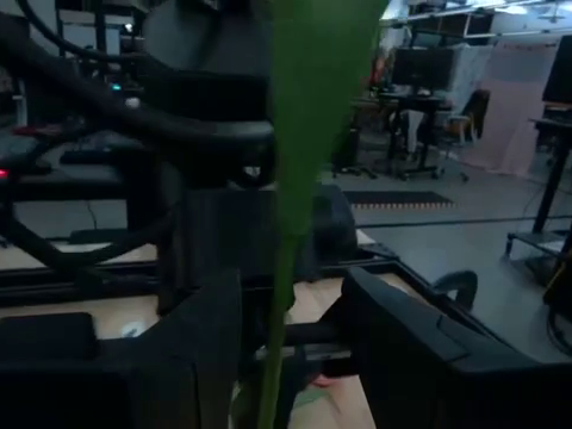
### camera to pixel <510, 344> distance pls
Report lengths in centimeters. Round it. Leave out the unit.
54

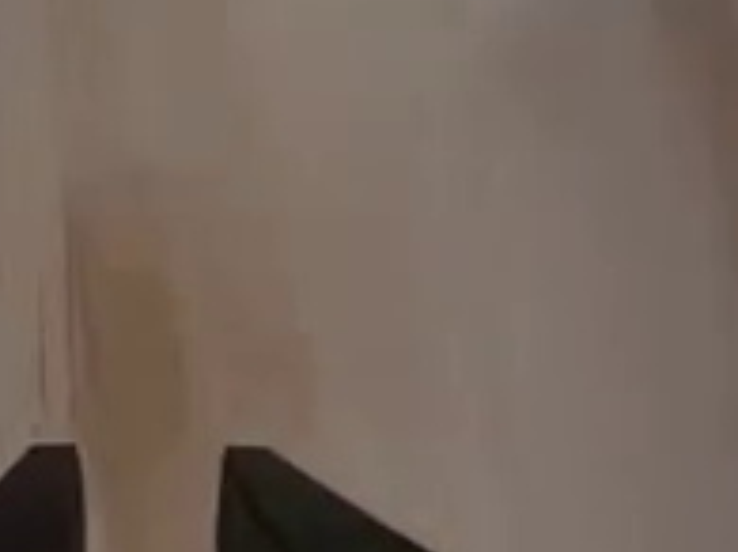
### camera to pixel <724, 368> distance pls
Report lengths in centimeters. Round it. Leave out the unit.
24

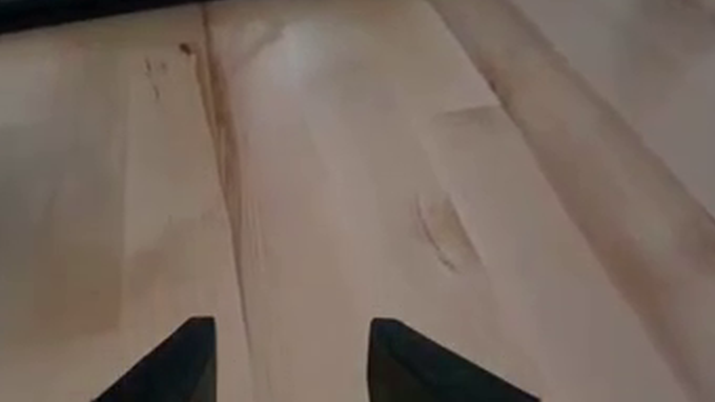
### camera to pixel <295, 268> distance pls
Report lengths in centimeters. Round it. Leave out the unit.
26

